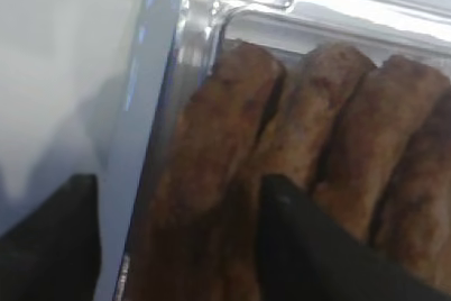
fingertips to the edge-on meat patty at (395,98) along approach axis: 29 mm
sideways and up-down end effector shift to the edge-on meat patty at (395,98): 56 mm right, 17 mm up
